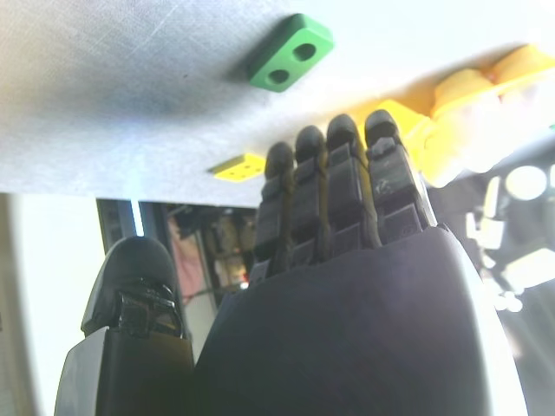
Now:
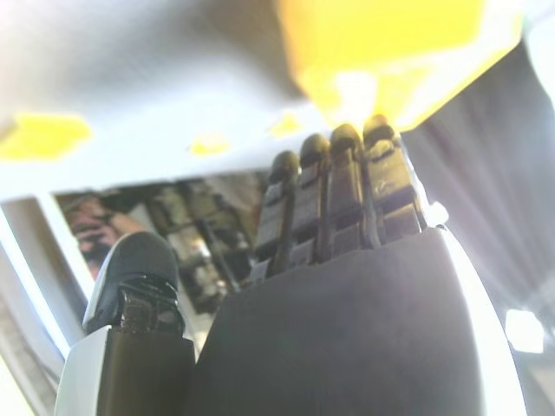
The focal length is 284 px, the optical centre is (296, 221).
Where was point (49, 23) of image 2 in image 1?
[315, 104]
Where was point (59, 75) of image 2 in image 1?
[290, 129]
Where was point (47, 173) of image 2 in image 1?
[220, 184]
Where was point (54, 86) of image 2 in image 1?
[282, 134]
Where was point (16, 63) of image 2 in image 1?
[280, 120]
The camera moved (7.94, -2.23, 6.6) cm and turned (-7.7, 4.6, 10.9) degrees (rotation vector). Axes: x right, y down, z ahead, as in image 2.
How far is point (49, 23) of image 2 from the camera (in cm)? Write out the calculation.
In image 1: (315, 104)
Lens distortion: too large to triangulate
Depth by eye ≈ 11.0 cm
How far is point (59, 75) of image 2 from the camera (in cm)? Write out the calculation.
In image 1: (290, 129)
Lens distortion: small
Without the rotation = (290, 129) rotated by (7.7, -4.6, -10.9) degrees = (244, 89)
Parallax in x = 244 − 59 = 185 px
Pixels from centre = 244 − 296 = -52 px
Depth = (focal length × move right − pixels from centre × move ahead) ÷ parallax = (284 × 7.94 − (-52) × 6.6) ÷ 185 = (2254.96 − (-343.2)) ÷ 185 = 2598.16 ÷ 185 = 14.0 cm
